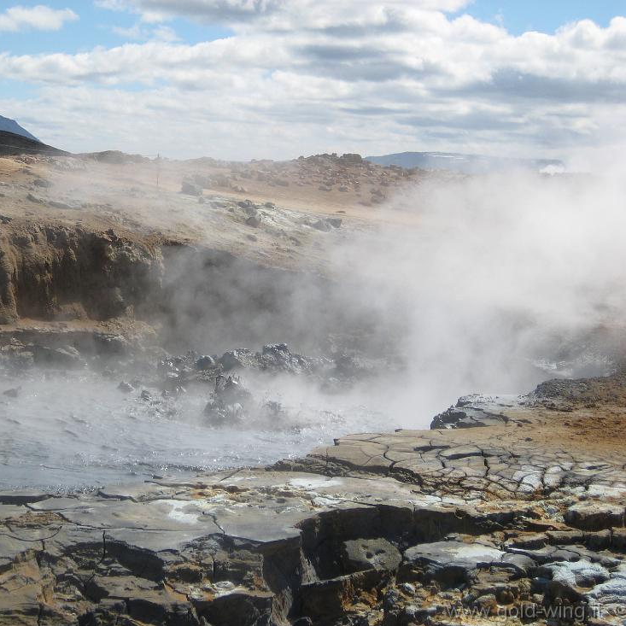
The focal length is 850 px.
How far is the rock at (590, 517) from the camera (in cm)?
478.1
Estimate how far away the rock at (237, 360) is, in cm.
916.4
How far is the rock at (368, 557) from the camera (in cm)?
456.2
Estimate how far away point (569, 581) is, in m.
4.180
